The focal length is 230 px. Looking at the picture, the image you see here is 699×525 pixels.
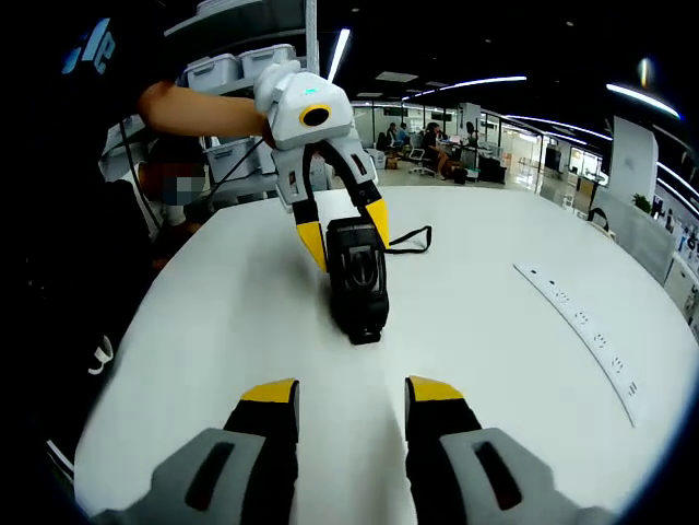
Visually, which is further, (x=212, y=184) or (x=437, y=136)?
(x=437, y=136)

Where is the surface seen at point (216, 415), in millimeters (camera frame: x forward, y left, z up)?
(126, 104, -111)

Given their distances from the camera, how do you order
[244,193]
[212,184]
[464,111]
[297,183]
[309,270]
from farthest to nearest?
1. [464,111]
2. [212,184]
3. [244,193]
4. [309,270]
5. [297,183]

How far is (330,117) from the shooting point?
16.7 centimetres

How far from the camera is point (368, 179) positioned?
208 mm

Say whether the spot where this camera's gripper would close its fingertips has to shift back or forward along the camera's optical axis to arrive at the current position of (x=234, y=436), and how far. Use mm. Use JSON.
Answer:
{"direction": "back", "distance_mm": 73}

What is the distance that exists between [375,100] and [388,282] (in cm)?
651.6

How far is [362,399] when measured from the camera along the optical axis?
5.73 inches

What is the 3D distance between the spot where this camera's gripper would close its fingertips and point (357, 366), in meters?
0.047

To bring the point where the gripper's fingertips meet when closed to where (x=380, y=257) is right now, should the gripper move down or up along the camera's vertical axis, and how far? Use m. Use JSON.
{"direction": "up", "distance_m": 0.070}

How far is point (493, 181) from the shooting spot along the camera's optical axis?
3.978 m

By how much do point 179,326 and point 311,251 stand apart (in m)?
0.179

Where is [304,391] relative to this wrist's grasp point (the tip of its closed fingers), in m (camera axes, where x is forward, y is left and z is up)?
(0.026, 0.041, -0.029)

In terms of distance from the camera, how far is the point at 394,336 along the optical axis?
0.194 meters

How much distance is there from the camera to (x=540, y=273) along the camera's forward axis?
10.05 inches

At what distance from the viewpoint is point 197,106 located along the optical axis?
17.8 cm

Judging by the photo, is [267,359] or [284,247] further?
[284,247]

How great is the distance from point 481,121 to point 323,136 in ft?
21.206

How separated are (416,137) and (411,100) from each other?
1.423 m

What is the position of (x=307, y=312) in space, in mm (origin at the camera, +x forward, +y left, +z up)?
(224, 46, -43)

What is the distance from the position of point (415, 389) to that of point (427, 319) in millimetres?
126

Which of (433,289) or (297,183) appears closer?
(297,183)

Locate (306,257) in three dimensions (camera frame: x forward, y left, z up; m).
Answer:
(0.313, 0.065, 0.015)

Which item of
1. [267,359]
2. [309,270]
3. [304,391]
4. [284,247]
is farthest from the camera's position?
[284,247]

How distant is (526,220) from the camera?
0.431 m

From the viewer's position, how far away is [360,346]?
187 millimetres

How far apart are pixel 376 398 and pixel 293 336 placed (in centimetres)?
9.3
